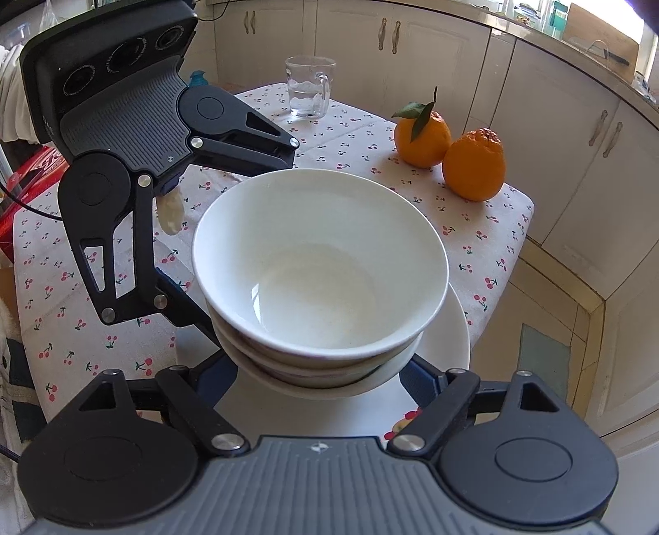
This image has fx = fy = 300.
[INFO] range to point <553, 171> (metres): 0.767
[INFO] point <248, 384> distance from viewpoint (metres): 0.188
[INFO] distance point <505, 370> to point <377, 410> (metres): 0.812
[INFO] point <391, 163> vs point <505, 370> farther: point <505, 370>
